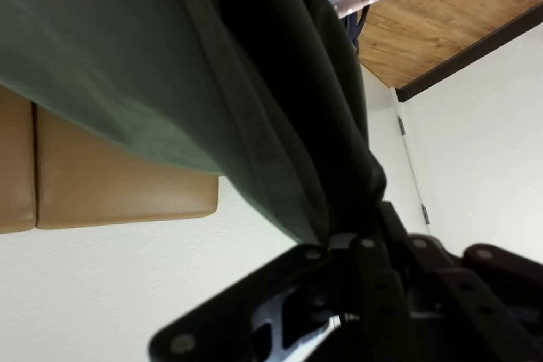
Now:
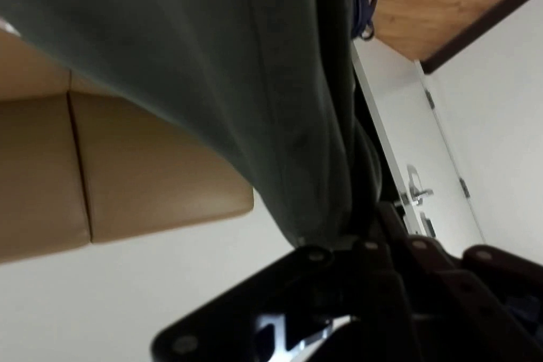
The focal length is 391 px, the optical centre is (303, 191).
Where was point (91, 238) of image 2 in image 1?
[36, 223]
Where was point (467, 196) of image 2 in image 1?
[427, 223]
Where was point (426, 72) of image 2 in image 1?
[400, 99]
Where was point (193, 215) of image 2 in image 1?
[152, 211]
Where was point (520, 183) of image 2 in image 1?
[477, 216]
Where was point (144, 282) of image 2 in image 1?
[90, 276]
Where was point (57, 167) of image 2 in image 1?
[9, 142]
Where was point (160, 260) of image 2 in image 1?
[110, 255]
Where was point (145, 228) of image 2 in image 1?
[99, 220]
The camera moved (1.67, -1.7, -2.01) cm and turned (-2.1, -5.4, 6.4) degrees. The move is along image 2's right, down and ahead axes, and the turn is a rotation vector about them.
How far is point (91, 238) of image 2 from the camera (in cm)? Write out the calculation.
In image 1: (36, 223)
Lens distortion: small
With the camera's turn undone = (36, 223) rotated by (2.1, 5.4, -6.4) degrees = (92, 233)
Shift in y = 233 - 238 = -5 px, too small to triangulate
Depth by eye ≈ 126.8 cm
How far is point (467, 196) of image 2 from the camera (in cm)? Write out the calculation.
In image 1: (427, 223)
Lens distortion: small
With the camera's turn undone = (427, 223) rotated by (2.1, 5.4, -6.4) degrees = (471, 193)
Shift in x = 471 - 467 = 4 px, too small to triangulate
Depth by eye ≈ 237.5 cm
